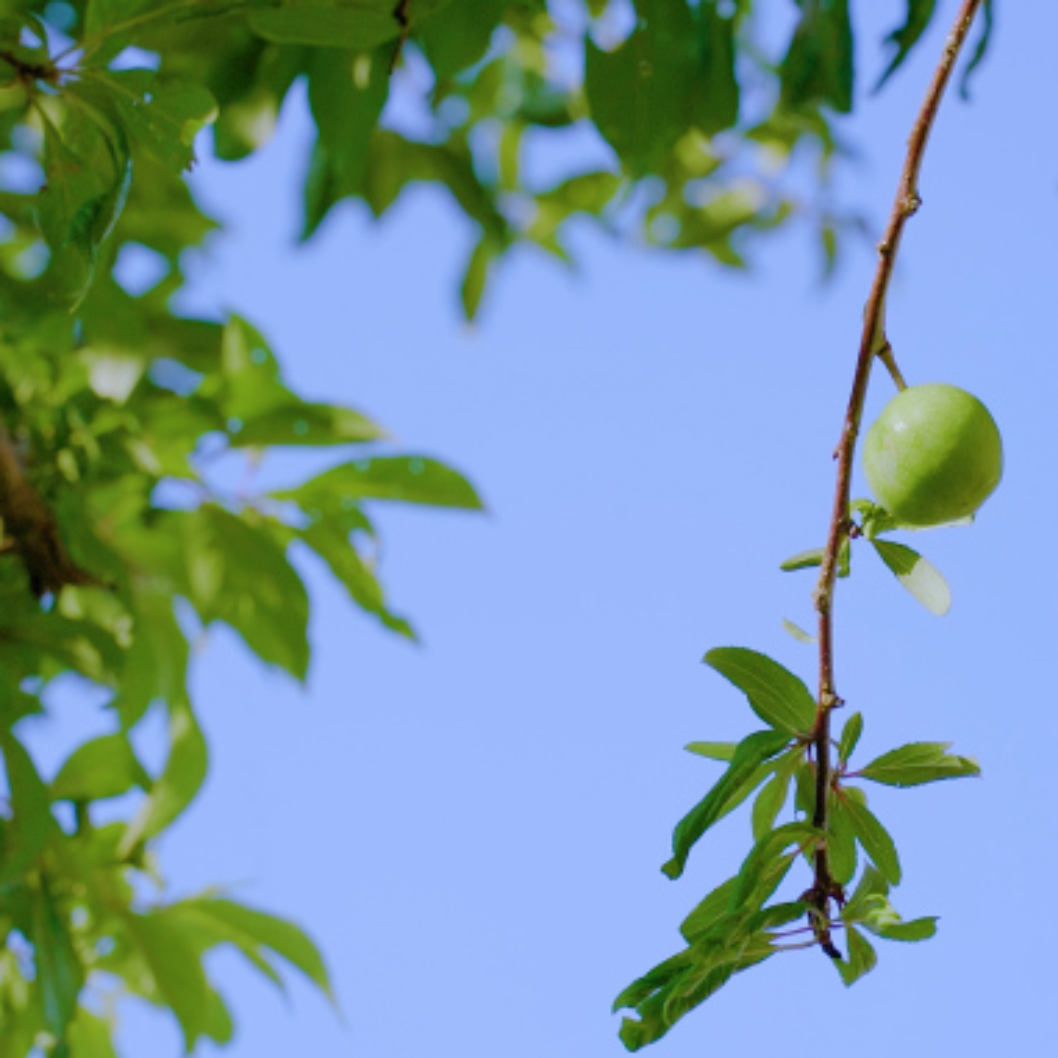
What is the maximum extent of the shaded leaf at <767, 687> (mm)?
Answer:
approx. 26 mm
From this photo, how wide is the unripe fruit at <931, 454> (mm)?
Answer:
approx. 30 mm
Teleop here, how wide is the shaded leaf at <767, 687> so I can set the jaws (mm)?
Answer:
approx. 11 mm
How much distance separates the camera from the shaded leaf at <767, 687> (mm)?
Answer:
approx. 543 mm
Find the depth of the unripe fruit at <931, 454>. I need it in mm.
Answer:
approx. 535 mm
